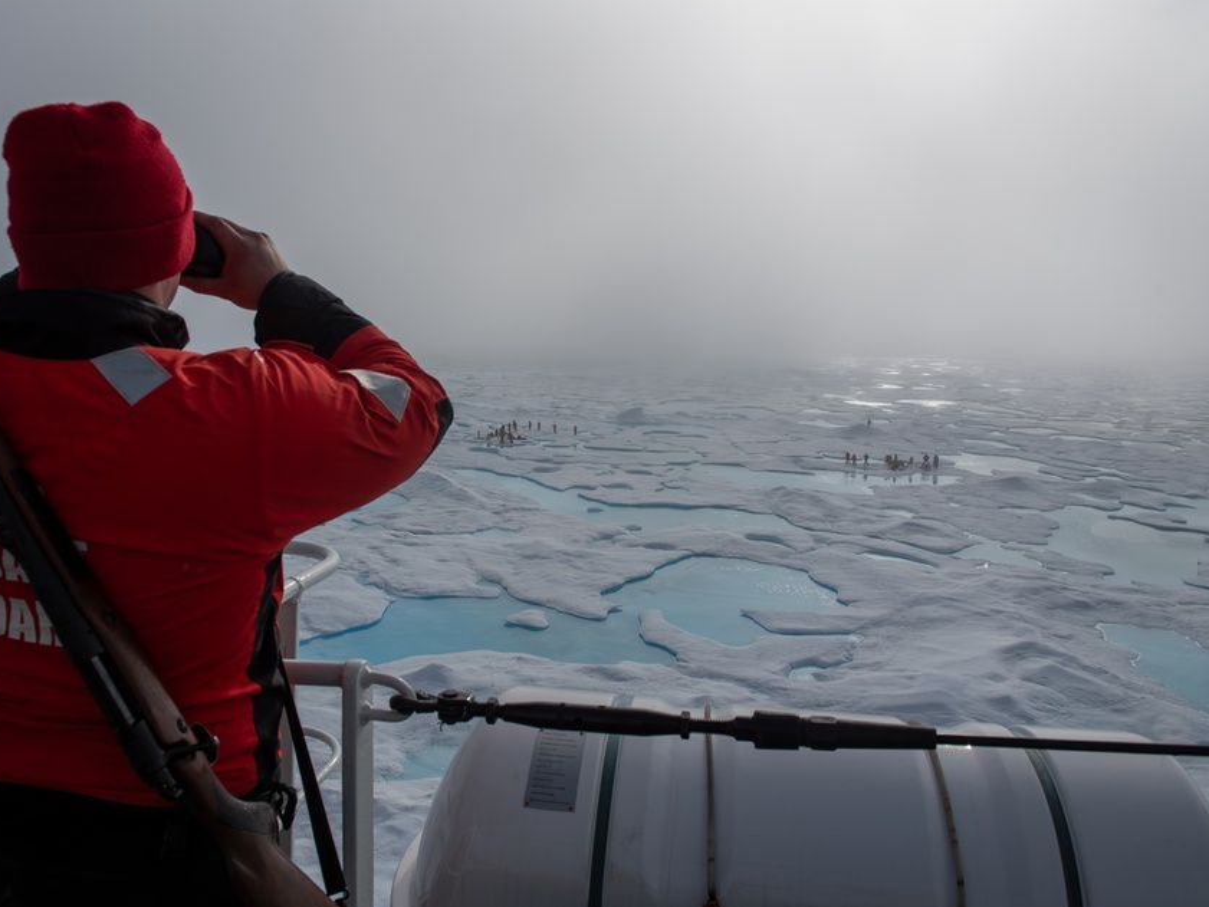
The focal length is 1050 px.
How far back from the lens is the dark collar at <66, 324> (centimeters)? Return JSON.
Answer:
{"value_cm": 121.6}
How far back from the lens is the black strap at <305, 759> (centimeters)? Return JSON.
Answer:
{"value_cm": 158.0}
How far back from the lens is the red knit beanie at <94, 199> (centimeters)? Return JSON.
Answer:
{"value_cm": 122.3}
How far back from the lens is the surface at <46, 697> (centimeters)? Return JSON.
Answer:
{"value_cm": 124.1}
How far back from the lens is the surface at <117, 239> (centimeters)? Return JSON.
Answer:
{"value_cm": 124.1}
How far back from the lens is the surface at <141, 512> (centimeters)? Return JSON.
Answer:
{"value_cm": 119.5}
